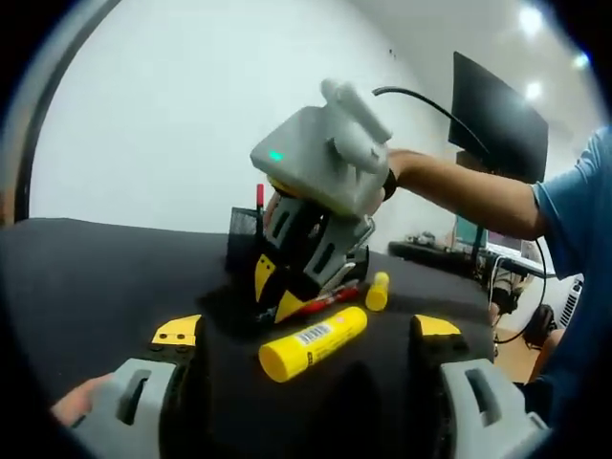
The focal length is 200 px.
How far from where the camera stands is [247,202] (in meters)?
0.63

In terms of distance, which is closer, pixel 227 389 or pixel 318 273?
pixel 227 389

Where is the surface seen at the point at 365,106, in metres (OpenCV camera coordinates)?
(0.023, -0.052, 0.071)

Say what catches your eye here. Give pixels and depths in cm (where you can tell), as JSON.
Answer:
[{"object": "black mesh holder", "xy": [251, 247]}, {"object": "yellow glue stick", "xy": [313, 341], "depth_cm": 12.6}]

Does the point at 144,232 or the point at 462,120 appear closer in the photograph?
the point at 144,232

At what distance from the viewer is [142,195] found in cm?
39.3

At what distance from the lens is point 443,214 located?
2.17 metres

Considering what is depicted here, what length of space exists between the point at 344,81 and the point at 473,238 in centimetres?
116.3

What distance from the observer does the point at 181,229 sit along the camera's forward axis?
1.616ft

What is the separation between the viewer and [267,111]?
59.6 cm

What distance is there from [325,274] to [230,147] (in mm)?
550

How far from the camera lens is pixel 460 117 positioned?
1.414 feet

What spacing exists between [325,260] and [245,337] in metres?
0.09

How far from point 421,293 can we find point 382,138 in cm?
34.4

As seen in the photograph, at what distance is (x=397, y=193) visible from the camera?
1.31 m

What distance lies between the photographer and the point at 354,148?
77 mm

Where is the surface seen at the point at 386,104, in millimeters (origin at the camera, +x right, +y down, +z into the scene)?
(498, -828, 1079)

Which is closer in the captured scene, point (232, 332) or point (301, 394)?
point (301, 394)
